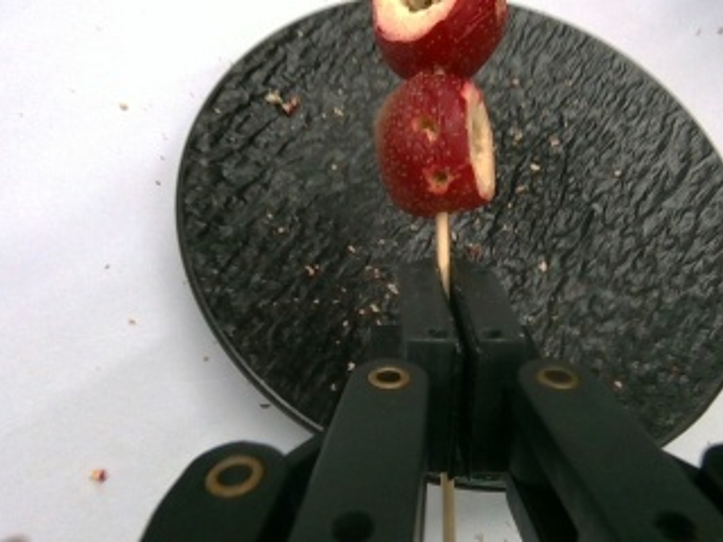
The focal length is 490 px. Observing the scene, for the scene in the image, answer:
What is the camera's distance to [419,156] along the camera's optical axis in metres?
0.084

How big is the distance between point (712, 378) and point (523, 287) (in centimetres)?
6.6

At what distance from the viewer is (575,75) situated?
214mm

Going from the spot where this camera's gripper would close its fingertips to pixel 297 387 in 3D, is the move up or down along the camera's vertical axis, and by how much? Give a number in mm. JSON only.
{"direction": "down", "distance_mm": 25}

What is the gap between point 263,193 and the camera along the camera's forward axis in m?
0.176

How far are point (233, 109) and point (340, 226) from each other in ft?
0.199

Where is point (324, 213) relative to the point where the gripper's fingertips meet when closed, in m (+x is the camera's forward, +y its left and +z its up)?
(0.066, 0.030, 0.028)

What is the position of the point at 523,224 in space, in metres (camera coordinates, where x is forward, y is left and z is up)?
(0.186, -0.063, 0.018)

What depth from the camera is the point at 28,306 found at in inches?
6.67

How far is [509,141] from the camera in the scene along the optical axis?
0.204 meters

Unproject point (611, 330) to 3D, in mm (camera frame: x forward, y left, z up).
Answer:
(164, -86, -21)

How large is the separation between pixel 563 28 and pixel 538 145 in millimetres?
64

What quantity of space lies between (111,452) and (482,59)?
0.486 ft

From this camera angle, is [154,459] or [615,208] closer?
[154,459]

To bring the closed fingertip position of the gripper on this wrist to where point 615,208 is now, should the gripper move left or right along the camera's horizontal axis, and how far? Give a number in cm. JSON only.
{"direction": "right", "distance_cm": 8.5}

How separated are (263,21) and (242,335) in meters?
0.168

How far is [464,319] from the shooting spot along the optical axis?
0.277ft

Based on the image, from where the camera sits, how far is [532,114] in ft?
0.689

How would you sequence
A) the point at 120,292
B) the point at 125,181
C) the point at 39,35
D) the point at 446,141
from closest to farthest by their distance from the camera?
the point at 446,141 < the point at 120,292 < the point at 125,181 < the point at 39,35

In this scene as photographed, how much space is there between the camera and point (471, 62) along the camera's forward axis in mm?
93

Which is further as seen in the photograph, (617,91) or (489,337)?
(617,91)

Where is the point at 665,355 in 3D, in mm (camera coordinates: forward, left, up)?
(156, -101, -28)

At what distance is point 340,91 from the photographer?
203 millimetres

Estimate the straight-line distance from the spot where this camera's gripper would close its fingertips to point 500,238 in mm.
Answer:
81

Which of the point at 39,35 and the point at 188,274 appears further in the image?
the point at 39,35

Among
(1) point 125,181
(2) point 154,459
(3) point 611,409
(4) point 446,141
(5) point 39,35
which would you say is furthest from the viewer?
(5) point 39,35

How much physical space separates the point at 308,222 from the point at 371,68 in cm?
8.1
